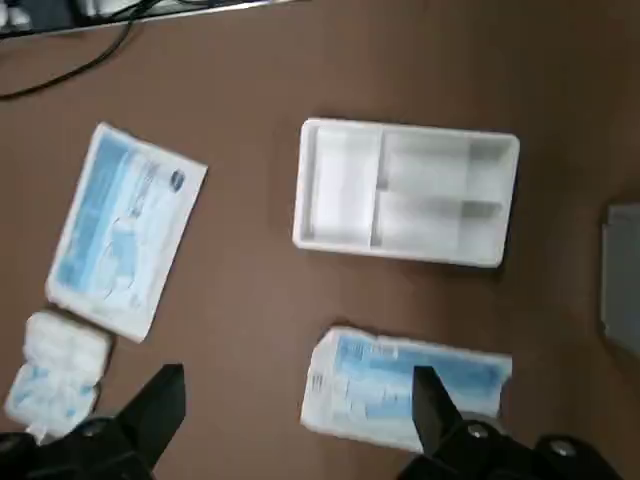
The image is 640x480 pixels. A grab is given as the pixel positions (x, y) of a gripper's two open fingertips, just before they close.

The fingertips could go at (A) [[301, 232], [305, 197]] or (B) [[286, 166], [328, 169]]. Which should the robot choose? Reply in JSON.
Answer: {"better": "B", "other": "too_narrow"}

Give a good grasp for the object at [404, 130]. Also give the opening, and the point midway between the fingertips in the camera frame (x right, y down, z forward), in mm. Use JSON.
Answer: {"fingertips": [[406, 147], [409, 120]], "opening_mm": 31, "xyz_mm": [99, -128, 445]}

